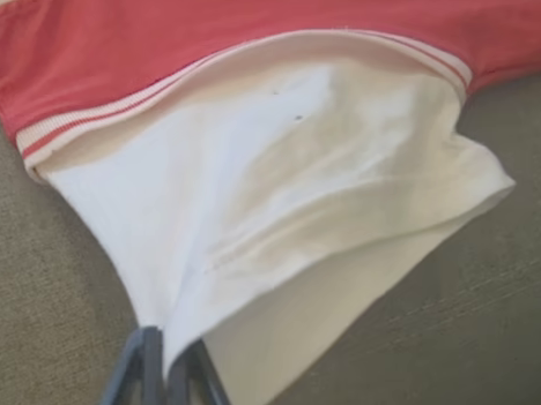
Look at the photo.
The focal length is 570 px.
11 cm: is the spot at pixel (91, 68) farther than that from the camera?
yes
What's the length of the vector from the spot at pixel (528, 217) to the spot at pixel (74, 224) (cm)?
roughly 17 cm
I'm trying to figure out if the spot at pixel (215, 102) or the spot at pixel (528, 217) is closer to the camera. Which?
the spot at pixel (215, 102)
